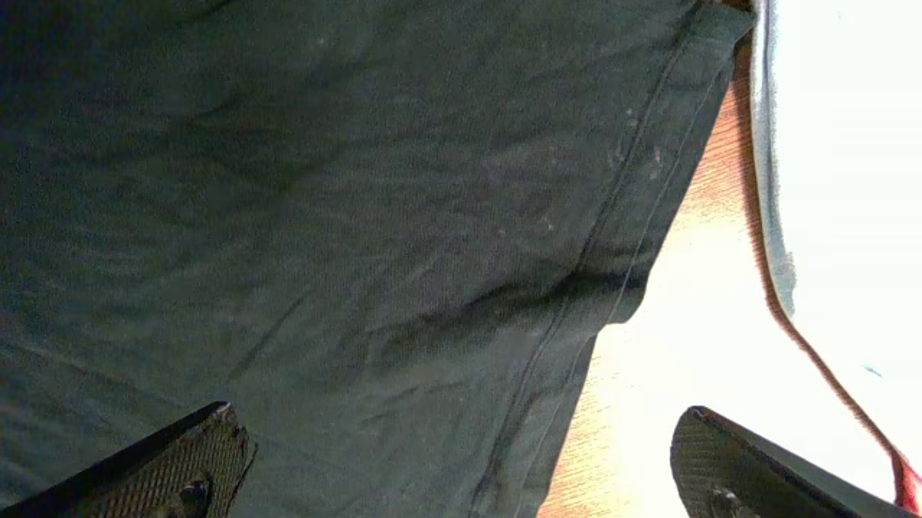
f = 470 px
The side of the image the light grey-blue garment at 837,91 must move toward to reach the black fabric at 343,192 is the left.
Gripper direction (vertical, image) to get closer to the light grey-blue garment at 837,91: up.
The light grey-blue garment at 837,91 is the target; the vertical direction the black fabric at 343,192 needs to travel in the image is up.
